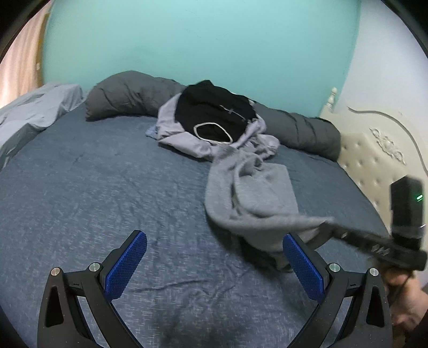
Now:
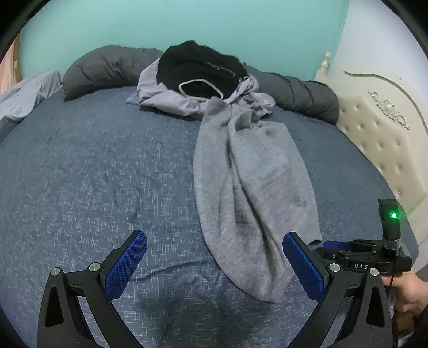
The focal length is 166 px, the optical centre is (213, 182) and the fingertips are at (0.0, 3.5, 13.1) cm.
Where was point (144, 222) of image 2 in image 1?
[162, 248]
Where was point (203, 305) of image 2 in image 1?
[202, 311]
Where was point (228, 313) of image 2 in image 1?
[220, 318]
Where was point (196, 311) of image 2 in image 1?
[196, 315]
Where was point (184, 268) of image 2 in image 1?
[191, 284]
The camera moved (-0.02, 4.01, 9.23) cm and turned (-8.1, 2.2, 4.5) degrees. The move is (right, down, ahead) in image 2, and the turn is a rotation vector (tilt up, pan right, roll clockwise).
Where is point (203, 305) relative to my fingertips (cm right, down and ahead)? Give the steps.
Same point in image 1: (202, 311)
Lens distortion: too large to triangulate
Depth by eye ≈ 17.1 cm
Right of the camera ≈ -1.3 cm
Down from the camera ≈ 16.1 cm
Offset = (right, down, depth) - fingertips = (-1.3, 16.1, 17.1) - (0.0, 3.5, 13.1) = (-1.3, 12.6, 4.0) cm
Between the fingers? no
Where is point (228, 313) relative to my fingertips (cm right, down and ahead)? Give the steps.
Same point in image 1: (220, 318)
Lens distortion: too large to triangulate
Depth by eye ≈ 16.8 cm
Right of the camera ≈ 2.0 cm
Down from the camera ≈ 17.3 cm
Offset = (right, down, depth) - fingertips = (2.0, 17.3, 16.8) - (0.0, 3.5, 13.1) = (2.0, 13.8, 3.7) cm
Between the fingers? no
